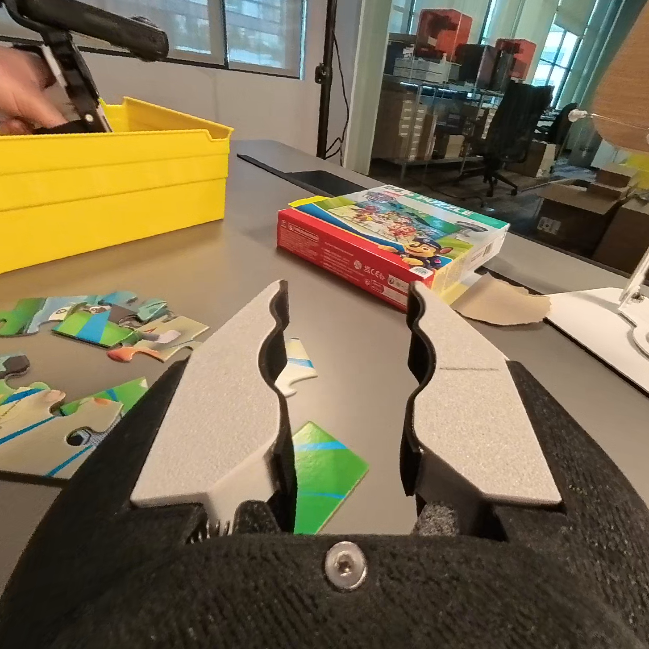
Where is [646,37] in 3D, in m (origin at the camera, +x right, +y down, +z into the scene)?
(0.260, -0.232, 0.266)

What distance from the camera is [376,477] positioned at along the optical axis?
187mm

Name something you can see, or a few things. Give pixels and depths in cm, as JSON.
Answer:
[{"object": "puzzle box", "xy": [388, 235], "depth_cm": 35.5}, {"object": "yellow bin", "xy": [68, 189], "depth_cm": 30.4}]

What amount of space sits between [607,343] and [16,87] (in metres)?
0.562

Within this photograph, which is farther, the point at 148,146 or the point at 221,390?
the point at 148,146

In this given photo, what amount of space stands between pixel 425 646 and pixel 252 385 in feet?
0.190

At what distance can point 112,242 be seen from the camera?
1.175 ft

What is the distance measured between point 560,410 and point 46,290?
1.142 ft

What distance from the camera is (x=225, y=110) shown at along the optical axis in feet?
9.566

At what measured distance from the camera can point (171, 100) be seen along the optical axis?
2.654 m

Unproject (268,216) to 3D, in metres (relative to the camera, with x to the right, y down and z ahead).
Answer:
(-0.071, -0.141, 0.472)

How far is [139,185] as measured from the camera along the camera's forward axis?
34.6 centimetres

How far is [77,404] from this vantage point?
0.211m

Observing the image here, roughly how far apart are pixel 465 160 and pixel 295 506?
468.9 centimetres

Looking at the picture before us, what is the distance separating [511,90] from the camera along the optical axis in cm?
299.9

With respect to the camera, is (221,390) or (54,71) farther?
(54,71)

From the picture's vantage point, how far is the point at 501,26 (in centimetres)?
449.8

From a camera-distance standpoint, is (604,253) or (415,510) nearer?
(415,510)
